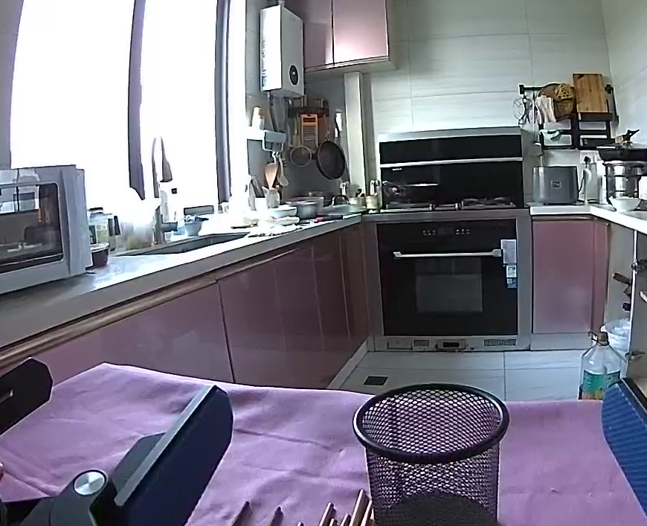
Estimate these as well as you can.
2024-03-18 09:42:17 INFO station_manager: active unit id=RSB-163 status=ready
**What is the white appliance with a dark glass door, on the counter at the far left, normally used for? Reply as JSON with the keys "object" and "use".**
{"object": "microwave", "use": "heating food"}

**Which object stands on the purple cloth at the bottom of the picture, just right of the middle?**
A black mesh cup

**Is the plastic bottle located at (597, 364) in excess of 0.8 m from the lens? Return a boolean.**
true

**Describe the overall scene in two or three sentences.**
This is a kitchen with glossy pinkish-purple cabinets, pale tiled walls and a bright window on the left. Cooking appliances stand against the back wall, and pans and utensils hang in the corner. In the foreground, a purple cloth lies under several items, with parts of dark equipment visible at the edges.

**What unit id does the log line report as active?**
RSB-163

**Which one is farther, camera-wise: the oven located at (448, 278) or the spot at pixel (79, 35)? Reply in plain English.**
Looks like the oven located at (448, 278).

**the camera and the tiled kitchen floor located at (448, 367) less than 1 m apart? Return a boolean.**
false

